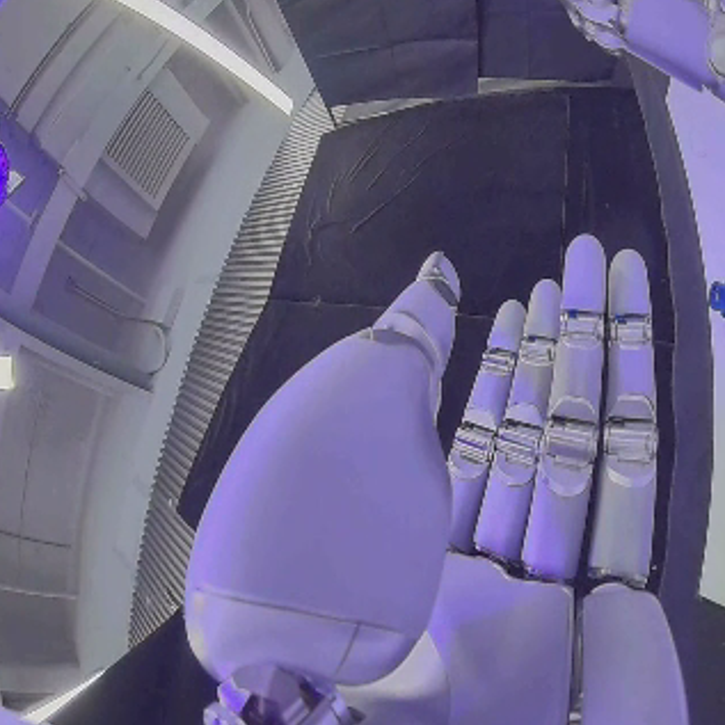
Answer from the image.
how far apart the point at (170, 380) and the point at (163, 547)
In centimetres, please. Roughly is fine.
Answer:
74
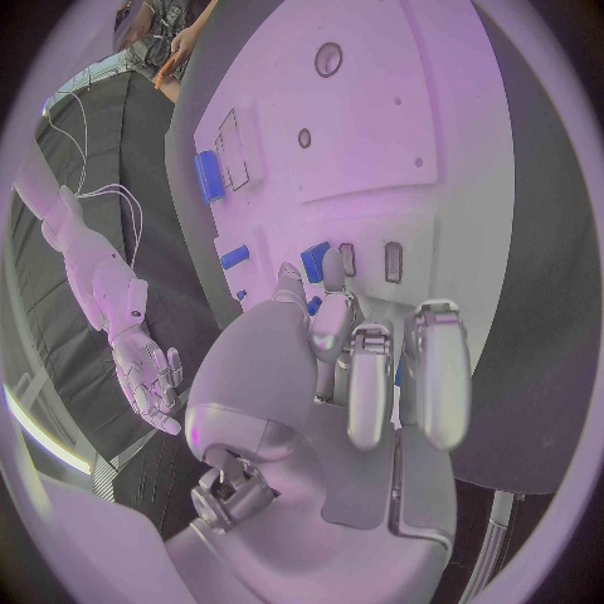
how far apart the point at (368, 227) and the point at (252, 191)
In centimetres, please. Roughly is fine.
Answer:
15
